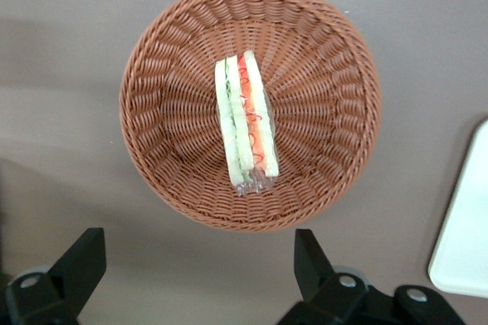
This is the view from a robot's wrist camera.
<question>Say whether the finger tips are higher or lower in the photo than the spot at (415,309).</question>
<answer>higher</answer>
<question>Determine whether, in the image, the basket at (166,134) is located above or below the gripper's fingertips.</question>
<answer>above</answer>
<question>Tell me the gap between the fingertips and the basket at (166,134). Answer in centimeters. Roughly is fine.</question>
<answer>27cm</answer>
